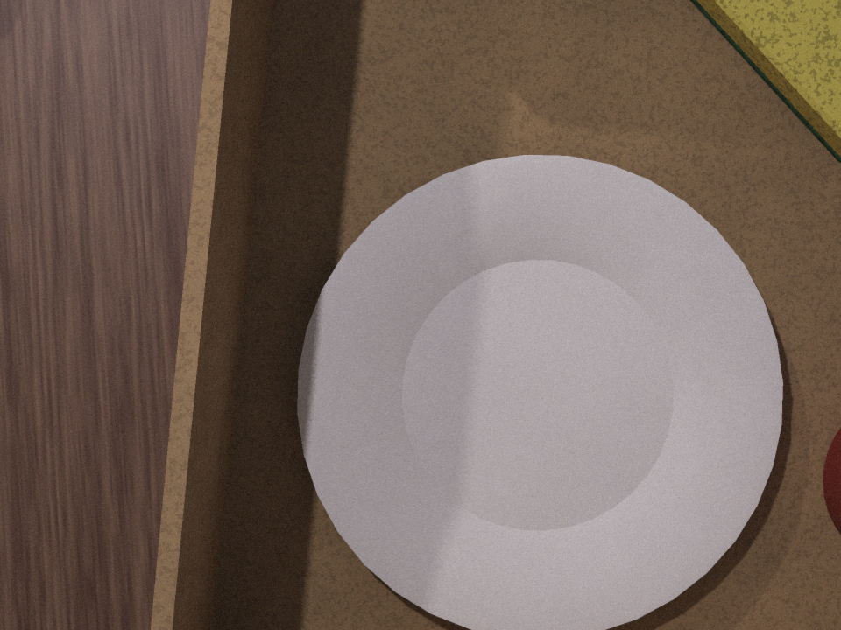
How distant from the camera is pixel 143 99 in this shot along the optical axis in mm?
607

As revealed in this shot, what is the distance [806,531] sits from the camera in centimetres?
60.8

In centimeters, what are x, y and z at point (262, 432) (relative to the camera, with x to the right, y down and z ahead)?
(-6.6, 4.9, 60.7)

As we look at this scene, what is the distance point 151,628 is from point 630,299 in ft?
0.777

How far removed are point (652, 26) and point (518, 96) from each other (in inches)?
2.46

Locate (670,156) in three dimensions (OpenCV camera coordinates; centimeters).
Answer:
(10.4, -6.6, 60.4)

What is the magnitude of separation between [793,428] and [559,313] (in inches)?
4.29

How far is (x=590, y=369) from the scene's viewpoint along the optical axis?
0.602m

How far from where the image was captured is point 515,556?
1.969ft

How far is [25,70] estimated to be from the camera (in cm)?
60.6

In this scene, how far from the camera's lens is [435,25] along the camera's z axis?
0.603m

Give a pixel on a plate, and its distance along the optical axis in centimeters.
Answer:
[540, 395], 60.3 centimeters

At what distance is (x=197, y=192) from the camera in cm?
48.8

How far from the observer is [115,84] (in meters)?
0.607

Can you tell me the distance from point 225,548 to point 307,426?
6.5cm
